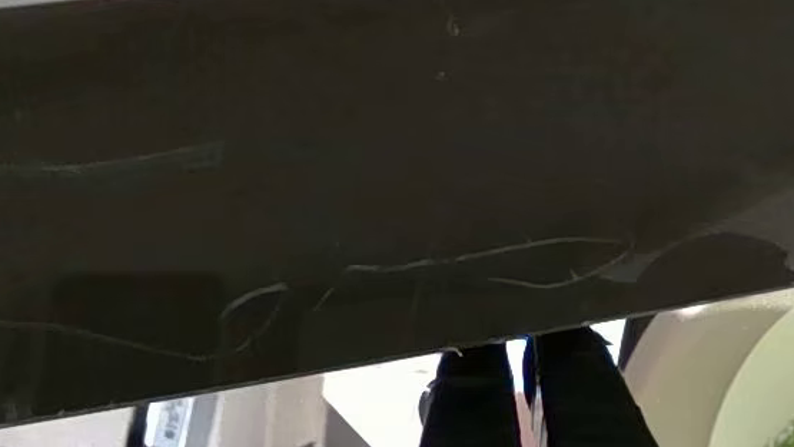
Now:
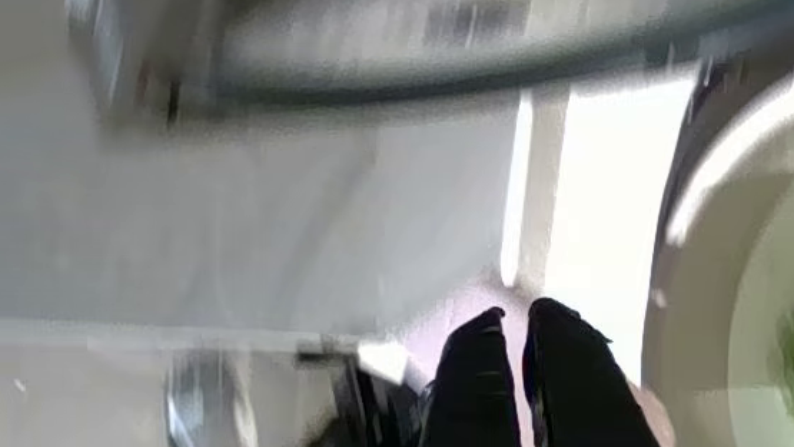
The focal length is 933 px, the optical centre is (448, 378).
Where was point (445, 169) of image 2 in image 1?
hidden
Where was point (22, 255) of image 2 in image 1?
out of view
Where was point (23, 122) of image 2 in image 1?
out of view
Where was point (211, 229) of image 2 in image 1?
hidden
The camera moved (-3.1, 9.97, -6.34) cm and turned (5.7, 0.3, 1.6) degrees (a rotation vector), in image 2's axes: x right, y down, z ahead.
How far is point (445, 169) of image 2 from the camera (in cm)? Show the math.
In image 1: hidden, so can't triangulate
Depth ≈ 85.2 cm
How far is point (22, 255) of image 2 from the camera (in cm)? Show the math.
In image 1: out of view, so can't triangulate
Depth ≈ 71.9 cm
